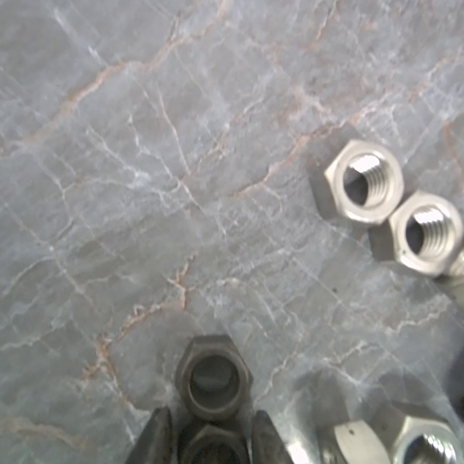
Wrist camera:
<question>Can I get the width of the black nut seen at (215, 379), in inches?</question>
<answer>approximately 0.8 inches</answer>
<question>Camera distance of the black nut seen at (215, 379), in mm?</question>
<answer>approximately 94 millimetres</answer>
